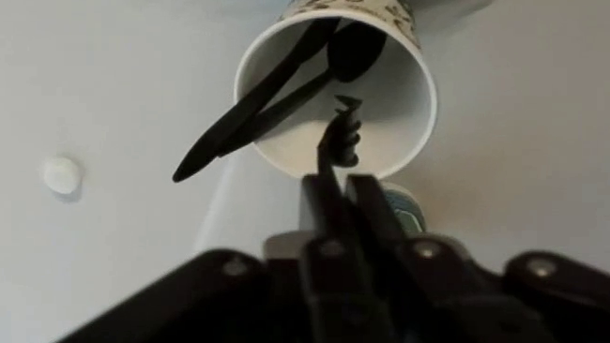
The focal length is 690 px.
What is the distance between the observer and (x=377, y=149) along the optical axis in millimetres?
337

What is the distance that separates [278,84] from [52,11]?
0.183 metres

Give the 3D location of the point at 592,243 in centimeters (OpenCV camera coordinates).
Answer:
(18.1, 4.5, 47.1)

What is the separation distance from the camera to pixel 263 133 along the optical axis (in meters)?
0.329

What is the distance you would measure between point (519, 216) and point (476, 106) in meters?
0.088

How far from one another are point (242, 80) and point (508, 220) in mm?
238

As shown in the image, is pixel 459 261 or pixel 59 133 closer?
pixel 459 261

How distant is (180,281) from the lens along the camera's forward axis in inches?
4.53

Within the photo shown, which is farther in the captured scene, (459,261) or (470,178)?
(470,178)

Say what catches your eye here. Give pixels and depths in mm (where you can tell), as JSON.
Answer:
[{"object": "black knife", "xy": [275, 80], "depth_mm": 333}, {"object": "black fork", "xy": [341, 135]}, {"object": "black spoon", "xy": [354, 52], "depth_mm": 366}]

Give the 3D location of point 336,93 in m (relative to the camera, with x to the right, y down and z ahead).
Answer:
(0.016, -0.042, 0.375)

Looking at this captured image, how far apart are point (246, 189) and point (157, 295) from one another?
0.378 meters

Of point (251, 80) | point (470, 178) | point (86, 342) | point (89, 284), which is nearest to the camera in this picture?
point (86, 342)

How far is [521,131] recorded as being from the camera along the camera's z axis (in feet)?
1.413

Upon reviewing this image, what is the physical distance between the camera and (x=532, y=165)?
44.3 cm

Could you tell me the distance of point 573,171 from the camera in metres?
0.441

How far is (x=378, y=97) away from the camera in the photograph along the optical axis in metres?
0.362

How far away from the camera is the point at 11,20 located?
0.430 m
